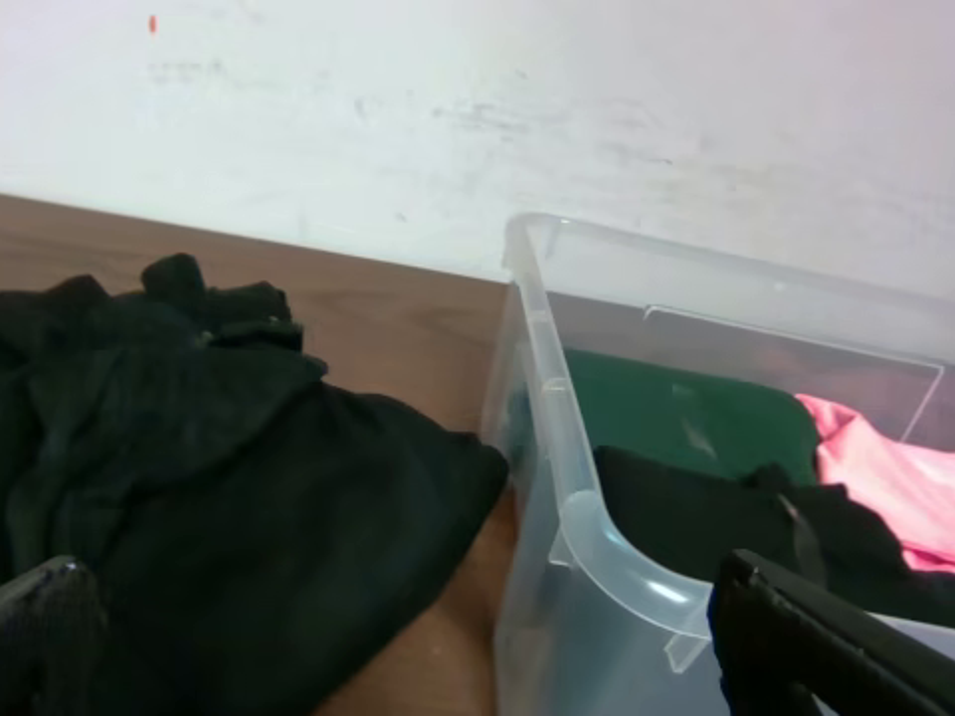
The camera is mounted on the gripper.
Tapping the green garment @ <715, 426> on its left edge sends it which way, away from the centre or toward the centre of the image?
away from the centre
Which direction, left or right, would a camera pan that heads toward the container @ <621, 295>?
right
